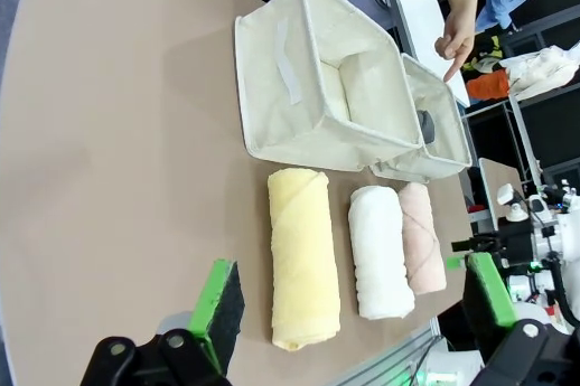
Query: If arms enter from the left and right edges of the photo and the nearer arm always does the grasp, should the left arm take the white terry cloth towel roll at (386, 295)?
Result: no
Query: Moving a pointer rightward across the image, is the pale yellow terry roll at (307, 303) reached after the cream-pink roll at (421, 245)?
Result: no
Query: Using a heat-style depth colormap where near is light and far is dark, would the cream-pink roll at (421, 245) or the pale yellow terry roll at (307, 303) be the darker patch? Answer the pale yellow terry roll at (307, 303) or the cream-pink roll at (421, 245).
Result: the cream-pink roll
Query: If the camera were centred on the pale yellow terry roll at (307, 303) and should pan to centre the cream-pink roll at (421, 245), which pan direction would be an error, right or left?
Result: left
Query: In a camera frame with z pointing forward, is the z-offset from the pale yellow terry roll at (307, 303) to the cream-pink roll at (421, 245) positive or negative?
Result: positive
